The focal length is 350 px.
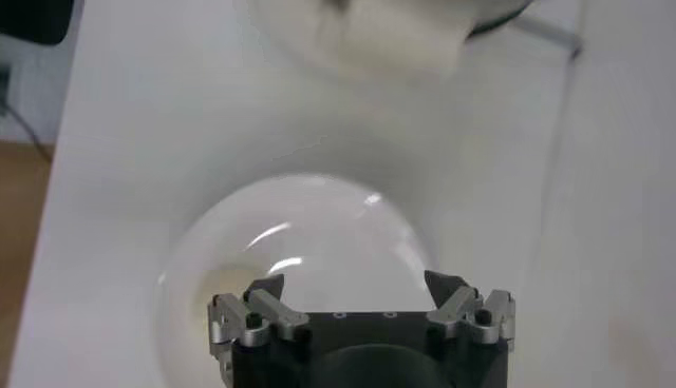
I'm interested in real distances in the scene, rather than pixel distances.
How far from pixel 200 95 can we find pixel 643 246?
67.6 cm

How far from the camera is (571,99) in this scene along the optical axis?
0.49 metres

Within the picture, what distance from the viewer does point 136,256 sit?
35.3 centimetres

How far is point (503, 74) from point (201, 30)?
14.75 inches

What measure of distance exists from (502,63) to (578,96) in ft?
0.44

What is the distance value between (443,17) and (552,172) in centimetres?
37.1

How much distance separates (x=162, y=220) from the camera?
1.174ft

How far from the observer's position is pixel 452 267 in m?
0.46

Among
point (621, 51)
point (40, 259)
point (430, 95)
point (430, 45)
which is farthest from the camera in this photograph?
point (621, 51)

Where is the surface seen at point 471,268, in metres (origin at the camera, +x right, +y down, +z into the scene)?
(0.175, 0.091, 0.464)

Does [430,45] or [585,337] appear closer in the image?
[430,45]

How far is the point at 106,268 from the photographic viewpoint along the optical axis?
346 millimetres

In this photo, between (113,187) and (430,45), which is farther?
(113,187)

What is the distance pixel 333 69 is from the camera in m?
0.40

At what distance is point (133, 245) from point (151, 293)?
0.177ft

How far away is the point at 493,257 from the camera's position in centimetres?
47.2

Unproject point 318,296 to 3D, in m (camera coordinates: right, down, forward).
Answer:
(-0.026, 0.112, 0.406)

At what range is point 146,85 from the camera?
13.69 inches

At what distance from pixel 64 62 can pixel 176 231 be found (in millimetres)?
670

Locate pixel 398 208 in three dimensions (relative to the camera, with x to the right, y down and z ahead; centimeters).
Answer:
(7.1, 1.0, 43.0)

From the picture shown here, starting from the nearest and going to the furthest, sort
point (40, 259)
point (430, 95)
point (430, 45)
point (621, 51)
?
point (430, 45)
point (40, 259)
point (430, 95)
point (621, 51)

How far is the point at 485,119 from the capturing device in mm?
456

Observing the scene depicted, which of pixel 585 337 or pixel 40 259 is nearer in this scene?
pixel 40 259
